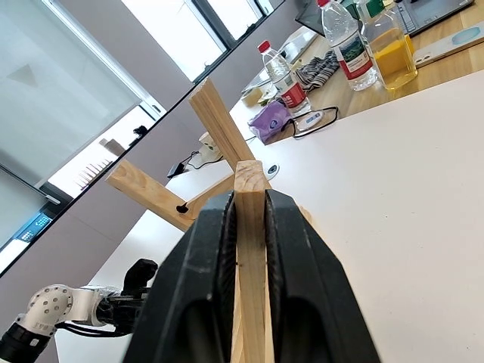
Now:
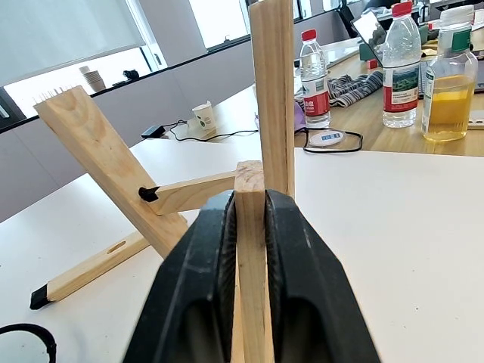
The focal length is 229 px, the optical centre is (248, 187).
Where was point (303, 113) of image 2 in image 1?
[285, 108]
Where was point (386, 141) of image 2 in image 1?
[357, 103]
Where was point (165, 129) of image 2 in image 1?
[183, 164]
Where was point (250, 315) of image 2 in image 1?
moved
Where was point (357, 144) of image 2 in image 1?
[334, 116]
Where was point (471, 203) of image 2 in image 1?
[421, 129]
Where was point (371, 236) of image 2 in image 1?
[353, 182]
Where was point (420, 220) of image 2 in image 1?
[385, 157]
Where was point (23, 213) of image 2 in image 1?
[103, 268]
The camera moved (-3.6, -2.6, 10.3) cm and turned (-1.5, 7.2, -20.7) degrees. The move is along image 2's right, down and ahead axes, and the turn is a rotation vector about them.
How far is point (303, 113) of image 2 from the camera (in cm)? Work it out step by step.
Match in image 1: (285, 108)
Lens distortion: small
Without the rotation = (285, 108) rotated by (1.5, -7.2, 20.7) degrees = (283, 116)
Disparity in x = 283 - 303 = -20 px
Pixels from centre = 283 - 248 = 35 px
Depth = (focal length * move right - pixels from centre * move ahead) / disparity = (229 * (-3.6) - 35 * 10.3) / (-20) = (-824.4 - 360.5) / (-20) = -1184.9 / (-20) = 59.2 cm
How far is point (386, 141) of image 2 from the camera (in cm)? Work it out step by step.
Match in image 1: (357, 103)
Lens distortion: small
Without the rotation = (357, 103) rotated by (1.5, -7.2, 20.7) degrees = (347, 138)
Disparity in x = 347 - 386 = -39 px
Pixels from centre = 347 - 248 = 99 px
Depth = (focal length * move right - pixels from centre * move ahead) / disparity = (229 * (-3.6) - 99 * 10.3) / (-39) = (-824.4 - 1019.7) / (-39) = -1844.1 / (-39) = 47.3 cm
